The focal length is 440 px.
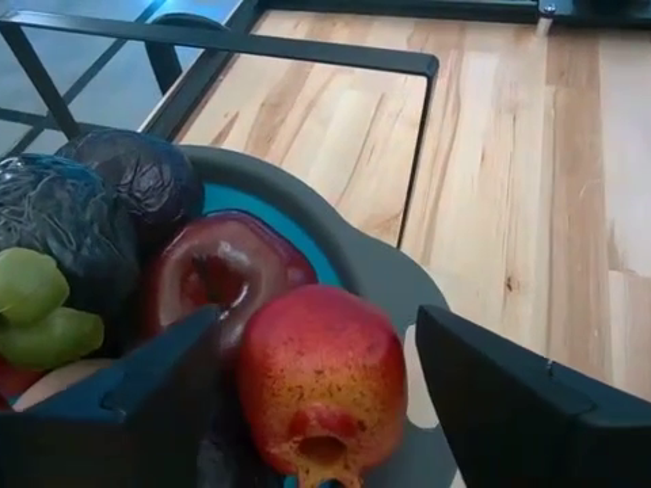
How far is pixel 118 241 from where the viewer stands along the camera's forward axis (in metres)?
0.14

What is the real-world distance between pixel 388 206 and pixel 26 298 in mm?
271

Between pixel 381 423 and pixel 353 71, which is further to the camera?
pixel 353 71

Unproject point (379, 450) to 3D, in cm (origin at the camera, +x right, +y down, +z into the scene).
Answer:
(1.2, 4.7, 10.0)

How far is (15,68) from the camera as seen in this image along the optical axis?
81.13 inches

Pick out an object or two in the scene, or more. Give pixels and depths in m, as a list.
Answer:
- bowl [393,271]: 0.161 m
- red pomegranate-like fruit [322,376]: 0.095 m

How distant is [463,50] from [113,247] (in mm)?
428

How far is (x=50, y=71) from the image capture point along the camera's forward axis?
2.03 meters

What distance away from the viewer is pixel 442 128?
0.39 m

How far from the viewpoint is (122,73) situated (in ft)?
6.47

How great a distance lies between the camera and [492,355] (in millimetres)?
79

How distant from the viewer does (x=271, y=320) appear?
0.11 meters

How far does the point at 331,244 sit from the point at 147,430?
118mm

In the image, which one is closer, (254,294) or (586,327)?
(254,294)

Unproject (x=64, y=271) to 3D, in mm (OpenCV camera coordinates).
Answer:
(-73, 8, 117)

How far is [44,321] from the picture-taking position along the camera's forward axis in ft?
0.37

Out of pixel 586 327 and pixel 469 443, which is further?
pixel 586 327

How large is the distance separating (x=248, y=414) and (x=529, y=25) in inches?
20.07
